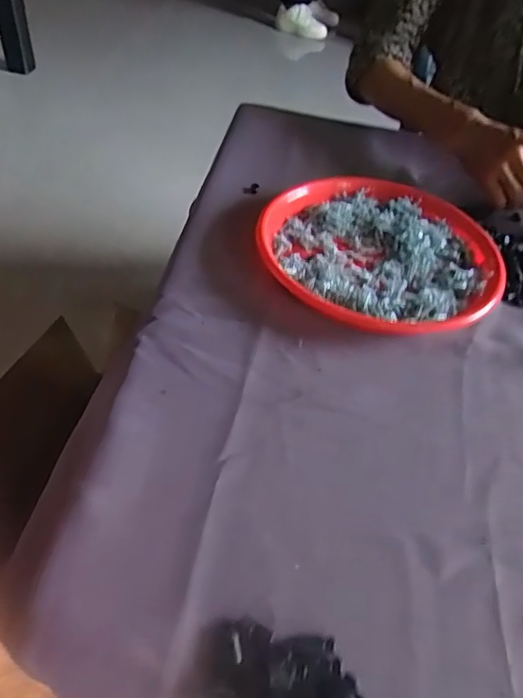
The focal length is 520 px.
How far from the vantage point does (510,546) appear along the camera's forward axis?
34.1 centimetres

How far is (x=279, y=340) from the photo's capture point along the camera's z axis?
1.479 feet

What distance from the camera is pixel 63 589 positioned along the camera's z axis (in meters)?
0.301

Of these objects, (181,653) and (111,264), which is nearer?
(181,653)

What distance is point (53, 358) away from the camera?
68.3 centimetres

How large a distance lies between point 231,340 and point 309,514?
0.164 meters

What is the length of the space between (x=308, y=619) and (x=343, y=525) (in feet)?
0.207

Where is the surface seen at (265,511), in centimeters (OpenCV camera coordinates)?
(0.3, 10.7, 34.3)

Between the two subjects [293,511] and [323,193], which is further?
[323,193]

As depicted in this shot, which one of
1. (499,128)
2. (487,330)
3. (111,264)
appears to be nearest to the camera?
(487,330)

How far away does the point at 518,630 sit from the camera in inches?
12.09

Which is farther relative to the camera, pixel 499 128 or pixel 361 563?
pixel 499 128

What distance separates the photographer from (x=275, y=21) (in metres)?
2.399

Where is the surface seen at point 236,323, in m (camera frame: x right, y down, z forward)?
(-0.022, -0.022, 0.460)

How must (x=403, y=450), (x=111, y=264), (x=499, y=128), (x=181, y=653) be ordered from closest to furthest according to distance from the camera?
(x=181, y=653) < (x=403, y=450) < (x=499, y=128) < (x=111, y=264)

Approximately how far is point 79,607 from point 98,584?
15 mm

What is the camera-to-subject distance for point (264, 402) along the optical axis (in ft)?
1.335

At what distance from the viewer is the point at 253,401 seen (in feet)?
1.333

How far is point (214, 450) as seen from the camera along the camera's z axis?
369 mm

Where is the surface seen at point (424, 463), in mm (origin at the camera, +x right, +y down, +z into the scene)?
(118, 83, 377)

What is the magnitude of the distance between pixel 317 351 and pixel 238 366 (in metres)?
0.070

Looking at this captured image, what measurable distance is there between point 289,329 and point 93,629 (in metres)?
0.268

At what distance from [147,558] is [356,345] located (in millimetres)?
241
